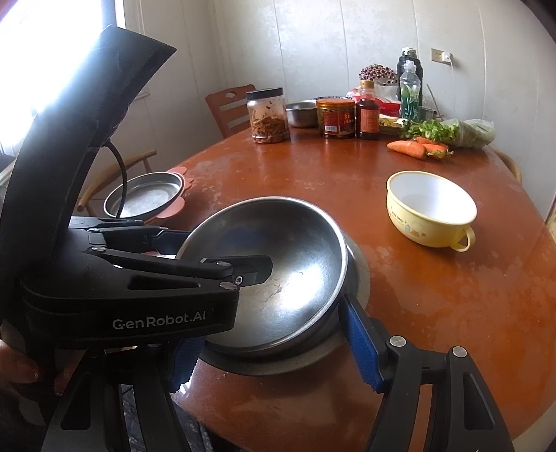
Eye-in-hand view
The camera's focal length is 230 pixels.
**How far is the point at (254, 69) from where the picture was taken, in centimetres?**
122.0 cm

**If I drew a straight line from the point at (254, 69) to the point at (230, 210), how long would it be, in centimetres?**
146.5 cm

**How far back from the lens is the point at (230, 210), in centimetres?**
17.8 cm

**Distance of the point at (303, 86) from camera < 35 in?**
no

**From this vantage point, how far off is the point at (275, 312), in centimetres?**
14.8 cm

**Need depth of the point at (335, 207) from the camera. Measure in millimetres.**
285 mm

